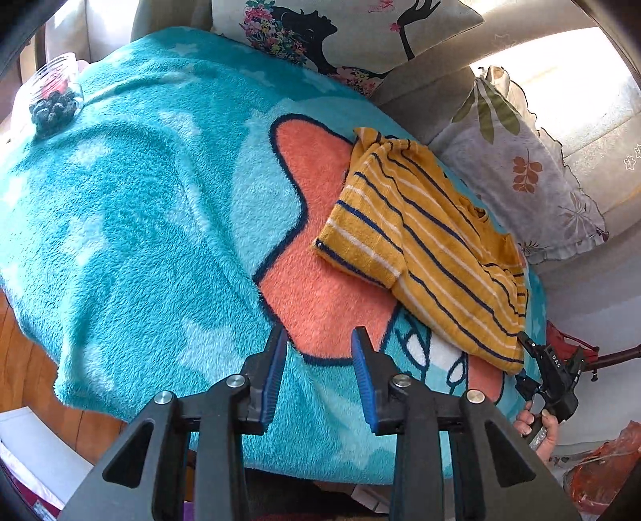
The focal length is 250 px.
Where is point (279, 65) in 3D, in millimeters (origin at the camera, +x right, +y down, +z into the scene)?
(-61, -318, 284)

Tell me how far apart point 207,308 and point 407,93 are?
0.46 metres

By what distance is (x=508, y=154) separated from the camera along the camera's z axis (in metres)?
0.29

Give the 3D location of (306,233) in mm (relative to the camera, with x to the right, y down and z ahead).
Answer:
(-12, -32, 224)

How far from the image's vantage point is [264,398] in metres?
0.07

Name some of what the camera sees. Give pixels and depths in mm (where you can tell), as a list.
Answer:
- silhouette-print cushion (341, 36)
- leaf-print cushion (517, 160): 285 mm
- teal fleece blanket (132, 209): 161 mm
- small yellow sweater (424, 244): 245 mm

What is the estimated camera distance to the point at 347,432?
18.3 centimetres

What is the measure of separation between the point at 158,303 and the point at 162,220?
0.07 m

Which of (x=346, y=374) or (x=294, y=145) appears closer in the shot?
(x=346, y=374)

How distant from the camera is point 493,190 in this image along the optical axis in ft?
1.21

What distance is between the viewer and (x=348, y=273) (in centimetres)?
21.8

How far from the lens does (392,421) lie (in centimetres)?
6.3

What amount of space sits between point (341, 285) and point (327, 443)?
0.14 meters

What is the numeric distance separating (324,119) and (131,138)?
0.24 metres

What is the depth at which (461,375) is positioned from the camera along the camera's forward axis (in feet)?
0.87

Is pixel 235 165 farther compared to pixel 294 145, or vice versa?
pixel 294 145

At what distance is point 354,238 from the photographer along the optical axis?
0.21 m

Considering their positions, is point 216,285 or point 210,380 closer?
point 210,380
